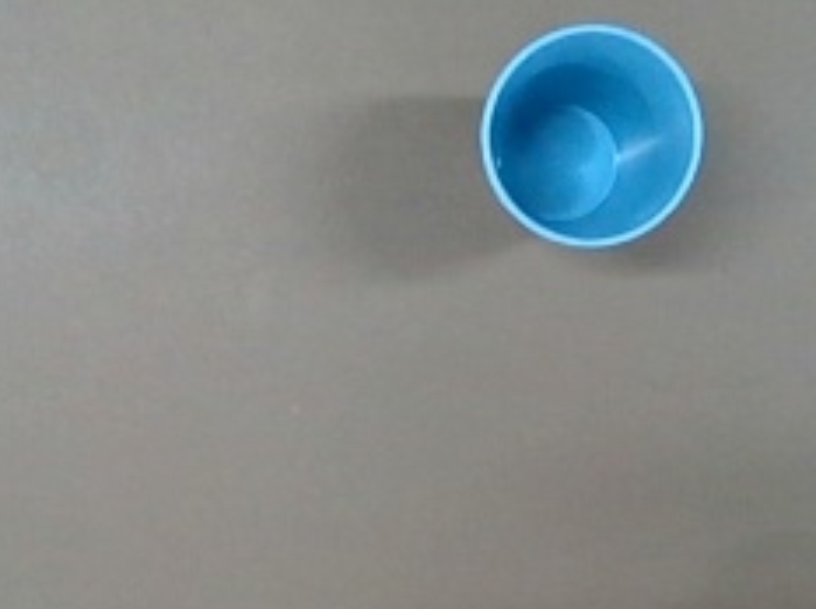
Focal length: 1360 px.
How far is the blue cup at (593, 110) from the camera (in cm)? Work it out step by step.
True span ≈ 8.9 cm
Edge pixels: (593, 26), (593, 246)
Span in pixels = 246 - 26 = 220 px
Depth = focal length × true span / span in pixels = 1360 × 8.9 / 220 = 55.0 cm
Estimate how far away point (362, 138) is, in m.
0.616
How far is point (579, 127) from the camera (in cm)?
60.3
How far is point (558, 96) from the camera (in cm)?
58.8
